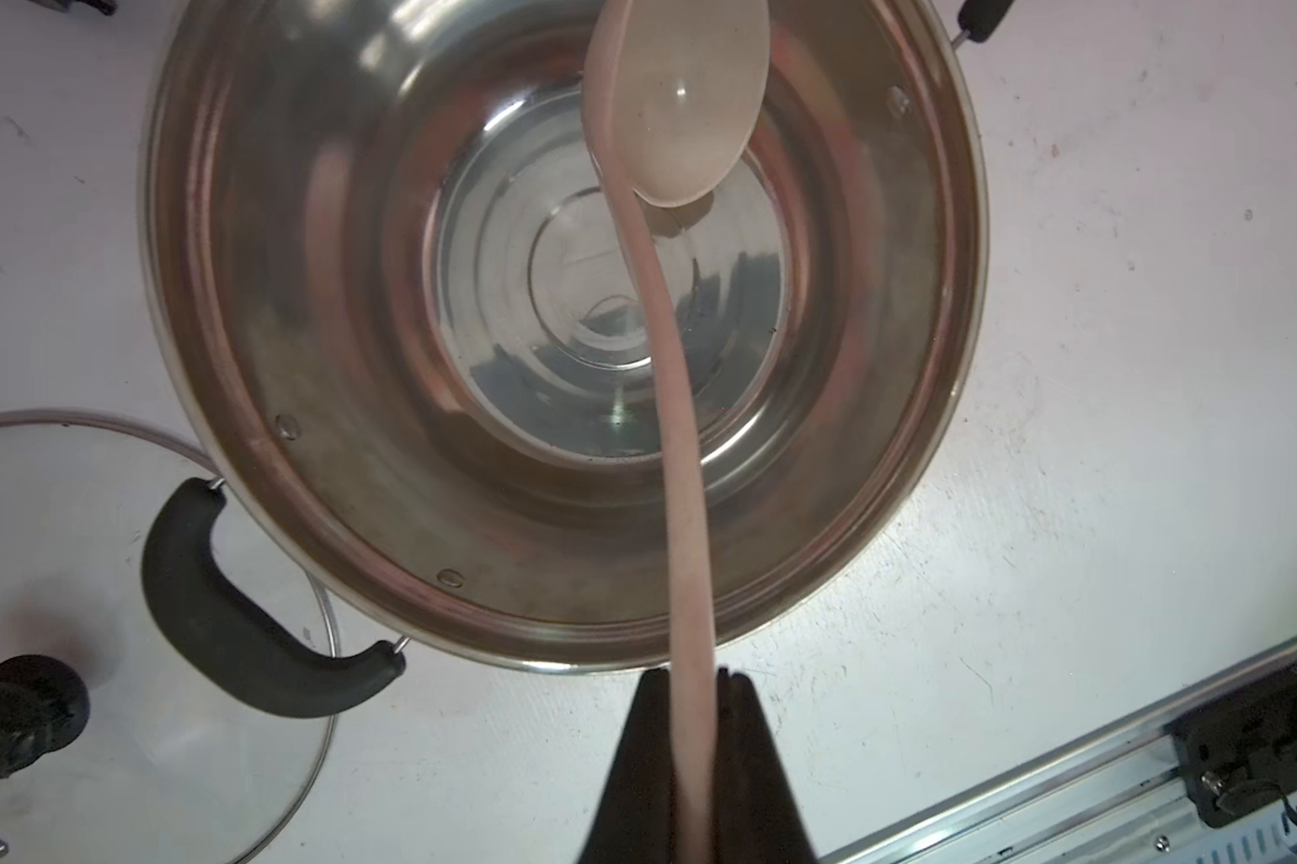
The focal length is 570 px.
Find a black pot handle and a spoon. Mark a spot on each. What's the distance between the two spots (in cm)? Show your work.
Black pot handle: pixel (217, 627), depth ≈ 17.1 cm
Spoon: pixel (677, 59), depth ≈ 22.0 cm
Difference across the image ≈ 23.3 cm
Depth difference = 22.0 - 17.1 = 4.9 cm
Total distance = √(difference across the image² + depth difference²) = √(23.3² + 4.9²) = 23.8 cm
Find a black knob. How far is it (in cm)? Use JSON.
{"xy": [32, 712], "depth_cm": 24.7}
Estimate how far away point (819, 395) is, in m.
0.28
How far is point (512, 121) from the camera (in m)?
0.28
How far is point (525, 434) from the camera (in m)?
0.30
